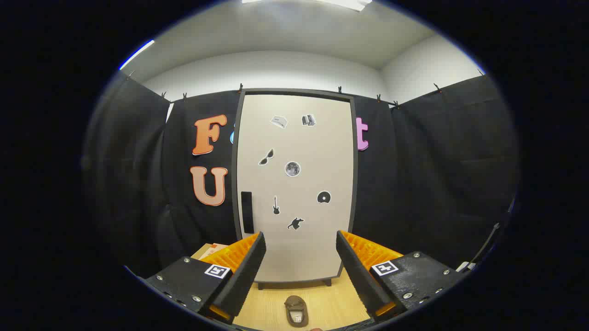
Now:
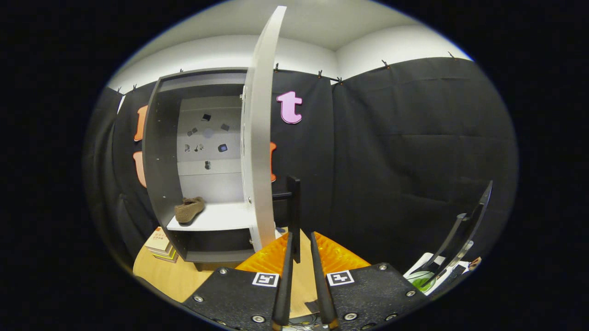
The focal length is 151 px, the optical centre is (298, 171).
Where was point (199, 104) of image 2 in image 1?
hidden
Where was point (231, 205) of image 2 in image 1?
hidden
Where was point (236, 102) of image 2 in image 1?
hidden
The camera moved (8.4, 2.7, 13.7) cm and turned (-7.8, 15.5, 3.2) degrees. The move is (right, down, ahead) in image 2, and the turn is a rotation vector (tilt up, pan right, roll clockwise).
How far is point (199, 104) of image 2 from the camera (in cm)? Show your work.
Same point in image 1: hidden, so can't triangulate
Depth: about 53.8 cm
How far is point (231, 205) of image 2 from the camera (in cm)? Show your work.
Same point in image 1: hidden, so can't triangulate
Depth: about 62.0 cm
